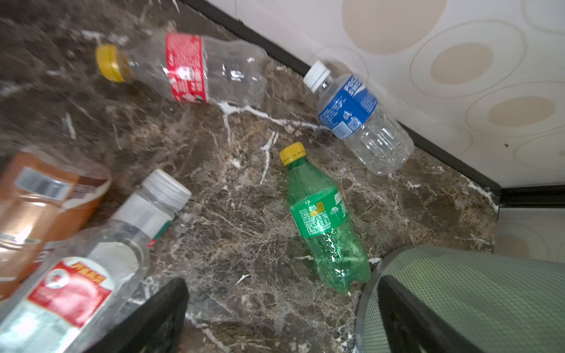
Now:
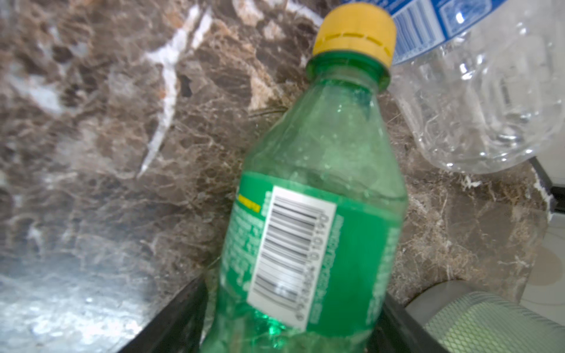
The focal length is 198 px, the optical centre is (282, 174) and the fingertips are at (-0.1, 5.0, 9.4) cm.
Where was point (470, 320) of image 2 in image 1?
[417, 253]
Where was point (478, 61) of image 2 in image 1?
[366, 135]
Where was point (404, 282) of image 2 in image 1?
[381, 241]
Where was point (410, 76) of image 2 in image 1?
[349, 142]
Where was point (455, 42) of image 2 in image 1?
[356, 131]
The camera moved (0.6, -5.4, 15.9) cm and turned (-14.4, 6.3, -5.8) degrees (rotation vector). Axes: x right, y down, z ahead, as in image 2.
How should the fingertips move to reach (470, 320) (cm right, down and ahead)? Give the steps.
Same point in image 1: (417, 253)
Lens distortion: small
With the camera's turn undone = (417, 253) rotated by (14.4, -6.3, 5.8) degrees = (374, 207)
Parallax in y = 207 - 320 = -113 px
Pixels from centre = 207 - 174 = 33 px
Depth = (focal length · move down - pixels from centre · move ahead) / parallax = (198 · (-5.4) - 33 · 15.9) / (-113) = (-1069.2 - 524.7) / (-113) = -1593.9 / (-113) = 14.1 cm
Right of the camera ≈ 13.5 cm
Down from the camera ≈ 9.8 cm
From the fingertips = (right, down, depth) - fingertips = (13.5, 9.8, 14.1) - (-0.1, 5.0, 9.4) = (13.6, 4.8, 4.7) cm
Between the fingers? no
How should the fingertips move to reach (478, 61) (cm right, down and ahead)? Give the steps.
Same point in image 1: (366, 135)
Lens distortion: small
With the camera's turn undone = (366, 135) rotated by (14.4, -6.3, 5.8) degrees = (353, 91)
Parallax in x = 353 - 478 = -125 px
Pixels from centre = 353 - 282 = 71 px
Depth = (focal length · move right - pixels from centre · move ahead) / parallax = (198 · 0.6 - 71 · 15.9) / (-125) = (118.8 - 1128.9) / (-125) = -1010.1 / (-125) = 8.1 cm
Right of the camera ≈ 8.1 cm
Down from the camera ≈ -4.4 cm
From the fingertips = (right, down, depth) - fingertips = (8.1, -4.4, 8.1) - (-0.1, 5.0, 9.4) = (8.2, -9.4, -1.3) cm
Between the fingers? no
